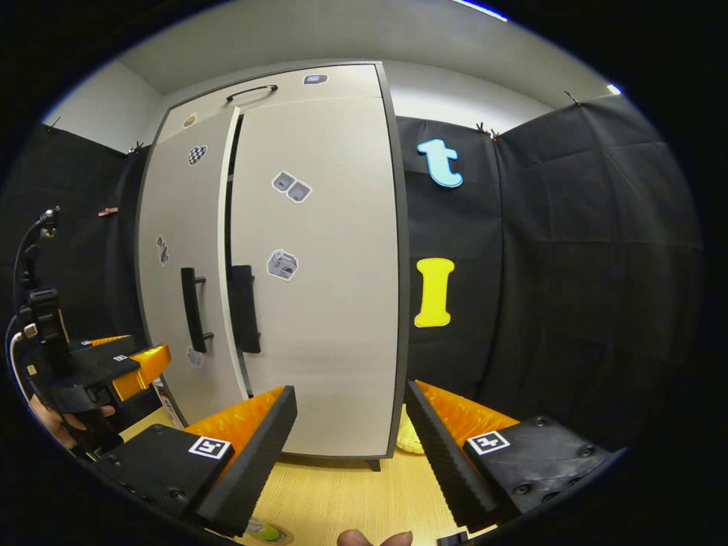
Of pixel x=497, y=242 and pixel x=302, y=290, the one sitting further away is pixel x=497, y=242.
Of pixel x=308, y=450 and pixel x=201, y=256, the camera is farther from pixel x=308, y=450.
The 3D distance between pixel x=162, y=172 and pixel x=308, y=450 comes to 0.704 m.
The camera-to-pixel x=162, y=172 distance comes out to 0.305 m.
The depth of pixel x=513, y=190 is 0.938 m.
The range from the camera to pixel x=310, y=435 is 0.364 m.
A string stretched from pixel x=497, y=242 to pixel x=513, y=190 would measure 0.300 m.
